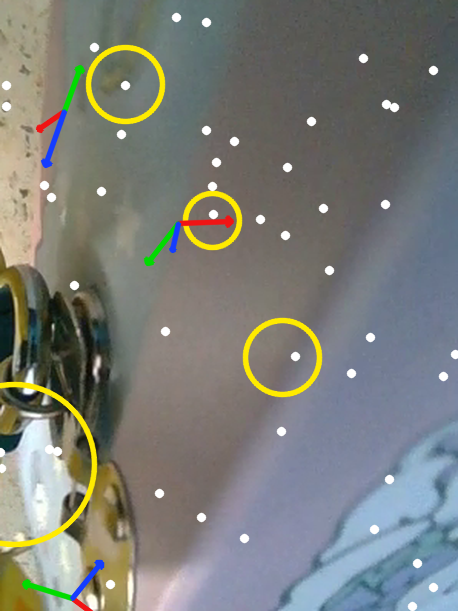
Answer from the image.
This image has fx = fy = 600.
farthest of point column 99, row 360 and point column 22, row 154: point column 22, row 154
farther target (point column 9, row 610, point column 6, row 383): point column 9, row 610
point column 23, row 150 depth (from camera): 12.5cm
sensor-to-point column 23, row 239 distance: 13.8cm
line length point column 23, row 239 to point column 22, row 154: 2.1cm
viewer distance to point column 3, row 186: 12.9cm
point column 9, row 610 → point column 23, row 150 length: 10.3cm
